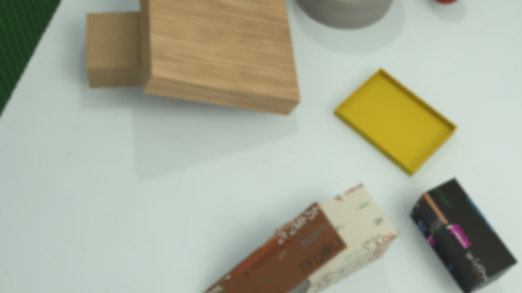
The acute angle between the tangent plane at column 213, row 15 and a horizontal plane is 20°.
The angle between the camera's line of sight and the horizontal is 60°.
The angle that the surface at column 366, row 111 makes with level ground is 0°.
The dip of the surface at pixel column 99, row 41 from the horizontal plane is 0°.
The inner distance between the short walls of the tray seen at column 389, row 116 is 10 cm.
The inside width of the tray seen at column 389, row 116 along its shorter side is 7 cm.
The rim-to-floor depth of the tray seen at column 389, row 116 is 1 cm.
